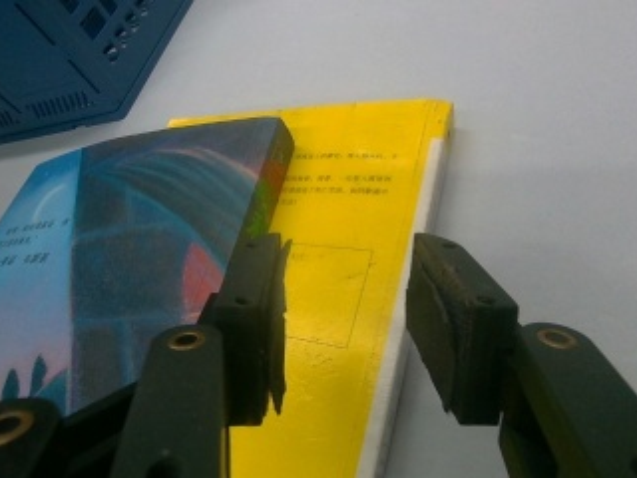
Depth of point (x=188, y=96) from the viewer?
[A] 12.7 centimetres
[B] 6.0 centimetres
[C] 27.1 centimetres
[C] 27.1 centimetres
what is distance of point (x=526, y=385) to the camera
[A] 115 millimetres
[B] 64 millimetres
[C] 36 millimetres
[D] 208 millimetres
[B] 64 millimetres
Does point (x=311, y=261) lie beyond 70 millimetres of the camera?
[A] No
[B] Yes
[B] Yes
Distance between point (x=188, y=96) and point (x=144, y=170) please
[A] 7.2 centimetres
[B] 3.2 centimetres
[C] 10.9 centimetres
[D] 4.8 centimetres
[C] 10.9 centimetres
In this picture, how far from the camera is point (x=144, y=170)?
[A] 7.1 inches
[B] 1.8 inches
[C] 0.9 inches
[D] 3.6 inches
[A] 7.1 inches
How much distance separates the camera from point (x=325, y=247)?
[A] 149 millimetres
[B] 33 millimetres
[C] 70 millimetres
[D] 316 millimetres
[A] 149 millimetres
